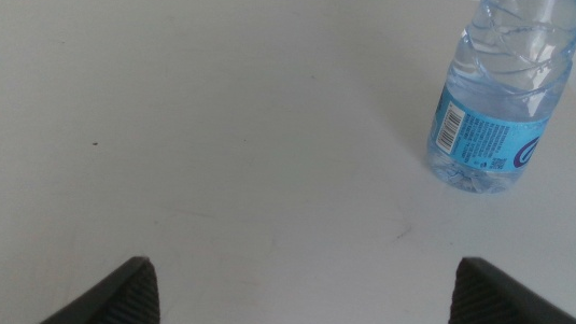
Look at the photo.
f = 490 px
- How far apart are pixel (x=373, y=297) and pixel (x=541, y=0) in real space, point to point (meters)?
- 0.173 meters.
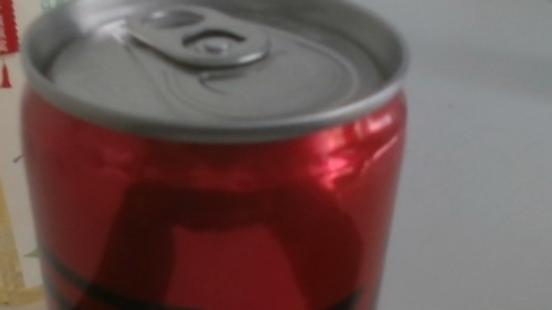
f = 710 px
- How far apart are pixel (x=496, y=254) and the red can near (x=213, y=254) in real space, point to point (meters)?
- 0.222 meters.
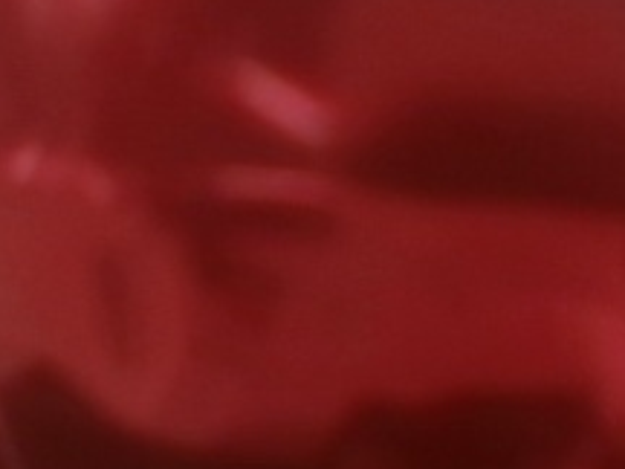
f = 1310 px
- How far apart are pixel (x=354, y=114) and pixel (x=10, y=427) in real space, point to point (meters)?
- 0.129 meters.
